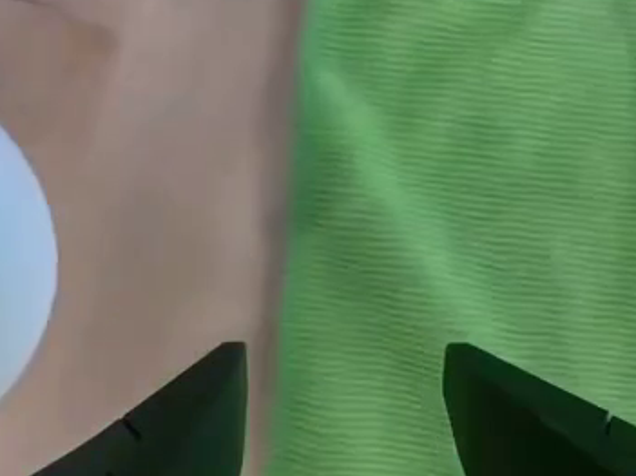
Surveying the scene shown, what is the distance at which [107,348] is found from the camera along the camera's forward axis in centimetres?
14.5

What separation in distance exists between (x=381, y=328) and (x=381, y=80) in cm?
6.3

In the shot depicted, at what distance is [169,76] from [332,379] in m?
0.087

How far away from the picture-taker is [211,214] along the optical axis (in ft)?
0.487

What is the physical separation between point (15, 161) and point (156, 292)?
0.045 m

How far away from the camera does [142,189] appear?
0.148 m

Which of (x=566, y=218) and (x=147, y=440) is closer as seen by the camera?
(x=147, y=440)

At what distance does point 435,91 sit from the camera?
6.03 inches

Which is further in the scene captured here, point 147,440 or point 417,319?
point 417,319

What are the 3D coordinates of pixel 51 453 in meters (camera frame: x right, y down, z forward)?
(-0.066, 0.054, 0.142)

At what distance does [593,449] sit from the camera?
67mm

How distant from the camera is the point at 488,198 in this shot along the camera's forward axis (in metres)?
0.151

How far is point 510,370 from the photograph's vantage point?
93 millimetres

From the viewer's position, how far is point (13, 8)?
151mm

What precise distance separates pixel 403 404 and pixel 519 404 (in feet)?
0.228

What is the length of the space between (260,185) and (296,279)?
25 millimetres

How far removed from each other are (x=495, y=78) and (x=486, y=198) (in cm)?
3.1

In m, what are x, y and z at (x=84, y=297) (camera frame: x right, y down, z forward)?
(-0.059, 0.015, 0.145)

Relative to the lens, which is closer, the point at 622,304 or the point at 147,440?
the point at 147,440

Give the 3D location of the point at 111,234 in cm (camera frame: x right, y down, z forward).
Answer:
(-5.2, -0.1, 14.7)

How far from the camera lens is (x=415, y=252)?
5.89 inches
